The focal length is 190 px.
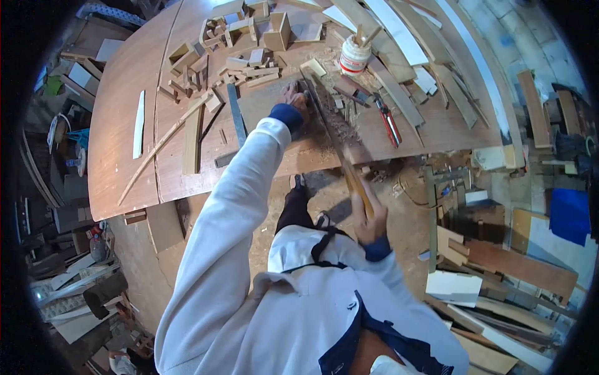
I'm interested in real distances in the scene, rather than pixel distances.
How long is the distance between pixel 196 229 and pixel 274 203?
1.090 meters

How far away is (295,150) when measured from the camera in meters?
0.519

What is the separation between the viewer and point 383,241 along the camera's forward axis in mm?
361

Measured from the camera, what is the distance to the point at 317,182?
1283 millimetres

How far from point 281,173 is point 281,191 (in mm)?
792

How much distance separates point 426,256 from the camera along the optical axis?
129.9 centimetres

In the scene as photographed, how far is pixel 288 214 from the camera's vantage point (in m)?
0.758

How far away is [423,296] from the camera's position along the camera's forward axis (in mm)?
1356

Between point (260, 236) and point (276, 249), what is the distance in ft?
2.807

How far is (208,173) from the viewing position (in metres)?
0.529

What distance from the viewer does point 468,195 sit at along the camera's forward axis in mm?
1231

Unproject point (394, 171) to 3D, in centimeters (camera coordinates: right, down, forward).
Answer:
(59.3, -16.1, 125.6)

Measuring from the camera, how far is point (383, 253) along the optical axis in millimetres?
359

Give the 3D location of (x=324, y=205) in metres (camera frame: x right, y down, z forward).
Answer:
(0.100, 0.078, 1.293)

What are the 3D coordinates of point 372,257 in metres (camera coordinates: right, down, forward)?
(0.130, 0.131, 0.371)

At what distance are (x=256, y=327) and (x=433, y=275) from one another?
5.532 ft

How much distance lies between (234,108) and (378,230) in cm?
51.3

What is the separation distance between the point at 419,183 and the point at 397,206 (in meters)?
0.249
